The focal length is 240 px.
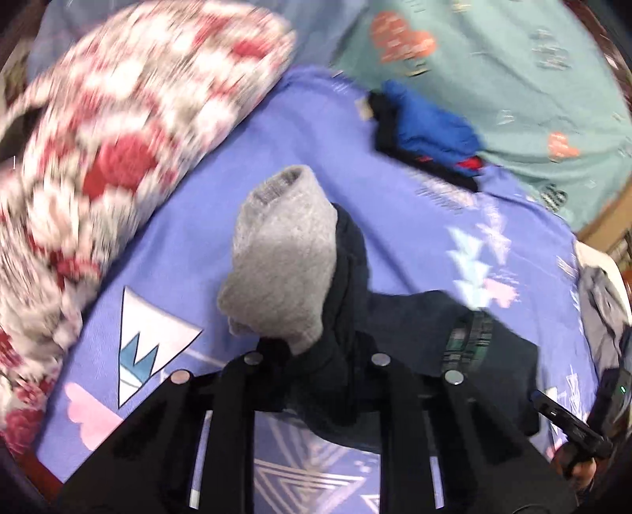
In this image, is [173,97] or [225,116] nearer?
[173,97]

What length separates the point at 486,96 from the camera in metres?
0.40

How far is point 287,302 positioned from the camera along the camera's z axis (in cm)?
8.6

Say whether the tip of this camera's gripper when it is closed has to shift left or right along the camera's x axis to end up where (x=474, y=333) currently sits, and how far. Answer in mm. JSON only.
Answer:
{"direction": "right", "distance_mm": 166}

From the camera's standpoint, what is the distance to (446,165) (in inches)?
14.96

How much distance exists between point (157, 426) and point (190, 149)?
263mm

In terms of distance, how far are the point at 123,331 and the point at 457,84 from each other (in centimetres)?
74.1

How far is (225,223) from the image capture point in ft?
0.84

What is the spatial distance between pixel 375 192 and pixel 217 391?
12.87 inches

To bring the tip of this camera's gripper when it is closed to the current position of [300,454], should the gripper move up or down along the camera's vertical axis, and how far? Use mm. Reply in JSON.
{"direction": "down", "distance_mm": 125}

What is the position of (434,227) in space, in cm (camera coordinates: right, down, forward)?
(18.2, -3.7, 34.0)

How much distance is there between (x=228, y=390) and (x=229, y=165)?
0.31 metres

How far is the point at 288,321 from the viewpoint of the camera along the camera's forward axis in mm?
87

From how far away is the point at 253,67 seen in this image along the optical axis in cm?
28.2

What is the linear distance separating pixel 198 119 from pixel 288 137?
0.528 feet

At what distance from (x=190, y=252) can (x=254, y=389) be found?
19.2 centimetres

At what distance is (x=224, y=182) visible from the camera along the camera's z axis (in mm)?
287

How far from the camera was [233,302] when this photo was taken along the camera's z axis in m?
0.09

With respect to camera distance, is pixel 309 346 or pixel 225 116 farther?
pixel 225 116

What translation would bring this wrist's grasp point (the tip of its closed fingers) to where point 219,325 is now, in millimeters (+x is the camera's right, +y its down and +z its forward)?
(-85, 31, 66)

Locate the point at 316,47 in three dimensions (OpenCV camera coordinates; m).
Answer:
(0.003, -0.438, 0.386)

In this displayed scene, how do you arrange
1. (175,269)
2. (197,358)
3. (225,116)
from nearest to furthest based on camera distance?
(197,358)
(175,269)
(225,116)

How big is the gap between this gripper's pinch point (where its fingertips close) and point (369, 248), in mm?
178

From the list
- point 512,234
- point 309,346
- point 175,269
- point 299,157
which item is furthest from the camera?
point 512,234

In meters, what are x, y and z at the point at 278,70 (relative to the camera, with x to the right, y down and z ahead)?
(-0.066, -0.321, 0.341)

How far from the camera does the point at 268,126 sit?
36.3 centimetres

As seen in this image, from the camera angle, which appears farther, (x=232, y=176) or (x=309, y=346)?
(x=232, y=176)
